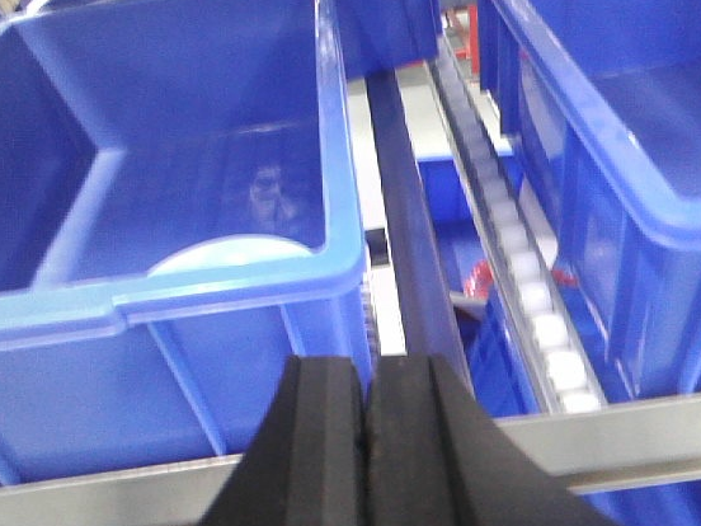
the surface at x=499, y=10 minus the blue crate located at x=183, y=290 depth ... 22 cm.
the surface at x=695, y=243 camera range ... 29 cm.
depth reading for the plate located at x=227, y=254 ... 50 cm.
camera range to the surface at x=207, y=203 ... 64 cm.
the surface at x=225, y=390 range from camera ... 38 cm.
farther of the surface at x=163, y=520 and the surface at x=103, y=399 ... The surface at x=163, y=520.
